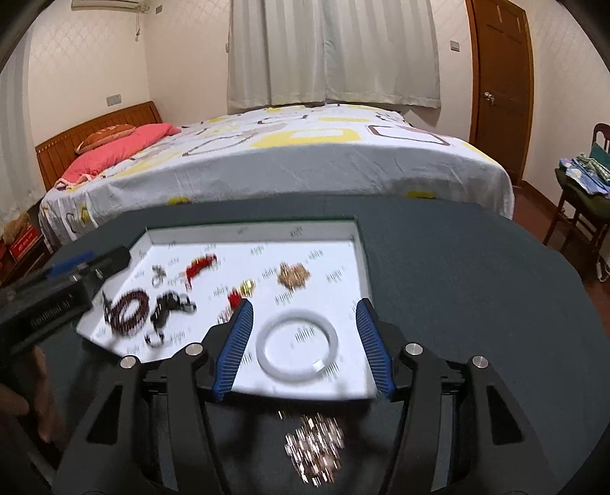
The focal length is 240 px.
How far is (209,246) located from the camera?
0.314m

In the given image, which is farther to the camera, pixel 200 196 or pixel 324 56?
pixel 324 56

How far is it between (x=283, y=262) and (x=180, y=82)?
2.207 m

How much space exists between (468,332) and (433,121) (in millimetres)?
1927

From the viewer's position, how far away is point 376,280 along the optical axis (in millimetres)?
249

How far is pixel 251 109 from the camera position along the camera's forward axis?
1.607 meters

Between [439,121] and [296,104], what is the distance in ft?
3.813

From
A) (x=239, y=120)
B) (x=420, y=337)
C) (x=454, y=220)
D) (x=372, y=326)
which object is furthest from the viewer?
(x=239, y=120)

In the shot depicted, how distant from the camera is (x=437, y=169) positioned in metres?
0.417

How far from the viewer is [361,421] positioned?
130mm

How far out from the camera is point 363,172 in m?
0.447

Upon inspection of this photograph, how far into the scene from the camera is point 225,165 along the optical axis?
1.603ft

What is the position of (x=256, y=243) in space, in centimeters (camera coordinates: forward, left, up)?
(30.8, 6.5, 0.2)

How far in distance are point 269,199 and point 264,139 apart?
0.644 feet

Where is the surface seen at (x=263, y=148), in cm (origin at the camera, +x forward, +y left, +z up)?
(47.0, 8.9, 20.9)

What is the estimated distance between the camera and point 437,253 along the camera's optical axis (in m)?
0.276

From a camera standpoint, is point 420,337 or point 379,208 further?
point 379,208
